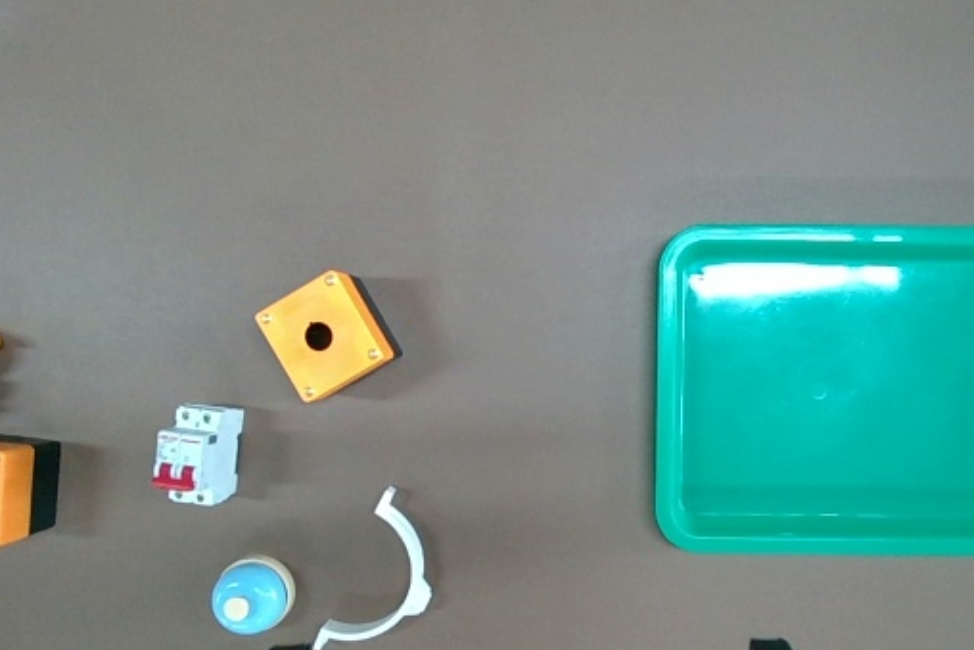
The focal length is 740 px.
[request] The breaker seen at (x=198, y=449): how wide?
Options: 0.062 metres | 0.245 metres | 0.031 metres | 0.124 metres
[reply] 0.062 metres
[request] Tell me the distance between the green tray seen at (x=867, y=382) and the breaker seen at (x=198, y=449).
Options: 0.124 metres | 0.202 metres | 0.331 metres | 0.541 metres
[reply] 0.541 metres
